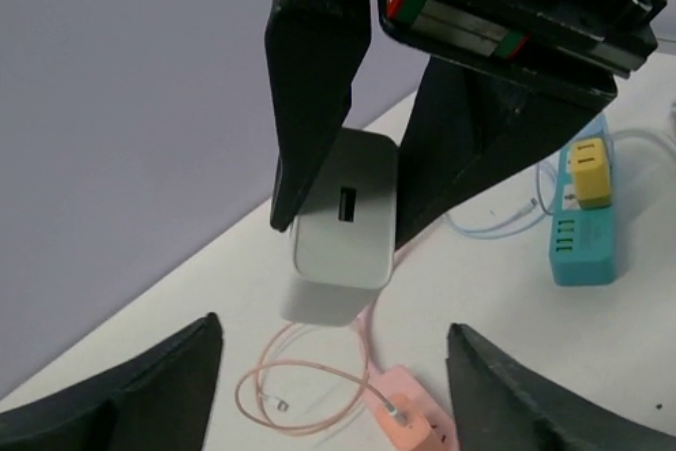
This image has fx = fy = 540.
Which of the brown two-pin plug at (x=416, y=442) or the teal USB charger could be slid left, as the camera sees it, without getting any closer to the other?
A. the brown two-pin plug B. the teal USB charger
A
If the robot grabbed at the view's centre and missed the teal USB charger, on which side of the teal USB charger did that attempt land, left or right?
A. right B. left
B
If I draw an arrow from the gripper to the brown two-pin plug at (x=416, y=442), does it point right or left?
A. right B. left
A
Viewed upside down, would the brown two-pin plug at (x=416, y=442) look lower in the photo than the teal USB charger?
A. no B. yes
A
